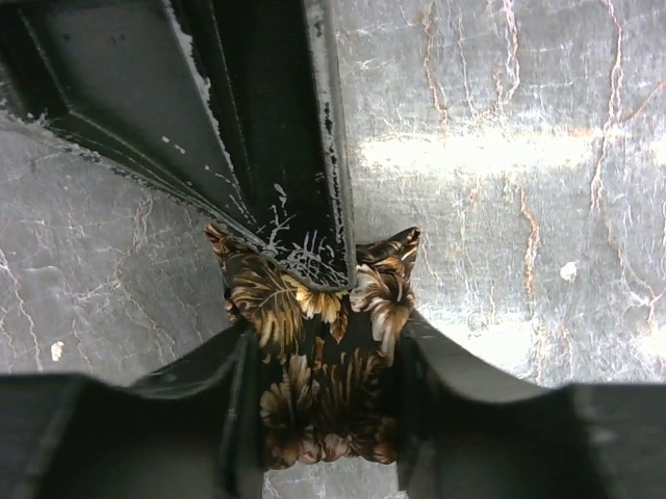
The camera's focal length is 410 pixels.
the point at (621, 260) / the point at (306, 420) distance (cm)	13.8
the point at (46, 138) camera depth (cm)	7.9
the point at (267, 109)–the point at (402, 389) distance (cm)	7.0
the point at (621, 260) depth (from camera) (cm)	16.0
